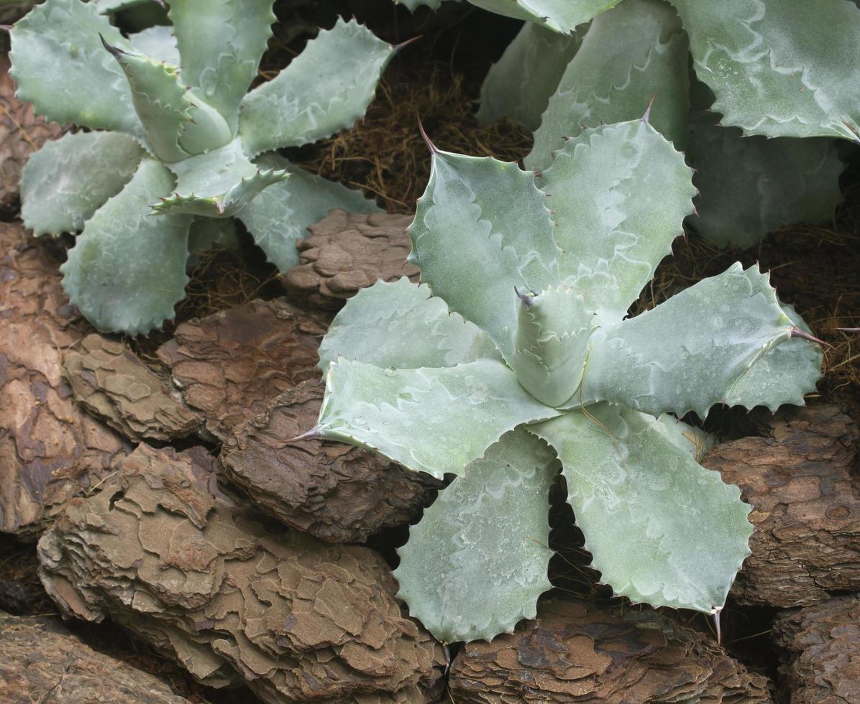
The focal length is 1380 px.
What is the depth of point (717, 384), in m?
0.544
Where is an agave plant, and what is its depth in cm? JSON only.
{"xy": [557, 383], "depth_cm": 58.0}
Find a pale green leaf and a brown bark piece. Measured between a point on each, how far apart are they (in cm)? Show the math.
Pale green leaf: at (426, 411), depth: about 56.4 cm
Brown bark piece: at (320, 473), depth: about 60.7 cm
Offset across the image: about 5.5 cm
Depth offset = 60.7 - 56.4 = 4.3 cm
Distance = sqrt(offset across the image^2 + depth offset^2) = sqrt(5.5^2 + 4.3^2) = 7.0 cm
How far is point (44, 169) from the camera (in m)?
0.730
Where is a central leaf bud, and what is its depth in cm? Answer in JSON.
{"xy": [551, 344], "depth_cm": 55.8}
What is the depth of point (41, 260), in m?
0.730
